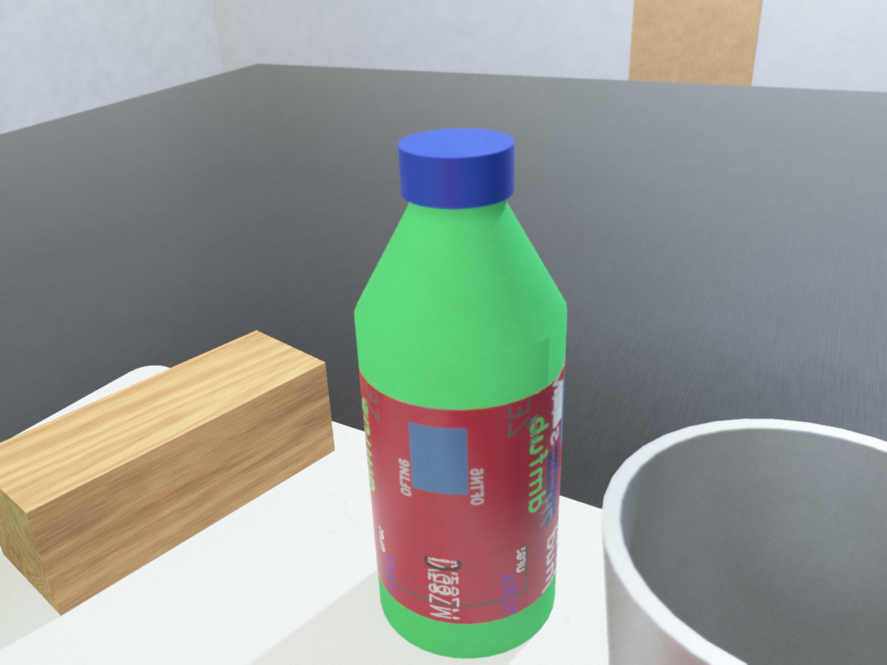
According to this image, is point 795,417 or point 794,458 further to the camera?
point 795,417

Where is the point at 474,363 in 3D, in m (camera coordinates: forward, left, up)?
(0.206, -0.008, -0.008)

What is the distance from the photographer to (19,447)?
28.7 centimetres

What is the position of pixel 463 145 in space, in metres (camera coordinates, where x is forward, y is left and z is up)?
(0.206, -0.005, 0.047)

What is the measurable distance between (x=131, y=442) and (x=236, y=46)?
409.6cm

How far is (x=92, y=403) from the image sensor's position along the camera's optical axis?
0.31 meters

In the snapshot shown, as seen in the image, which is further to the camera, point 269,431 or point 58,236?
point 58,236

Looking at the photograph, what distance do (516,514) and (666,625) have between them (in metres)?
0.11

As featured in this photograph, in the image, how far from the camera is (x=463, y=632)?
0.816 feet

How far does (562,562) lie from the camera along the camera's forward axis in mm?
290

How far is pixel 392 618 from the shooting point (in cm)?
26.4

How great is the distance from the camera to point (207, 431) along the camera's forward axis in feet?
0.98

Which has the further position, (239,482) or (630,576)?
(239,482)

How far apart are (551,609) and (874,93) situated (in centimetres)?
93.0

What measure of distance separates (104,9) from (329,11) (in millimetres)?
955

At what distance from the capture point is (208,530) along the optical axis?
0.31 meters

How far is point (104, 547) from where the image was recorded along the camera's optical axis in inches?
11.02
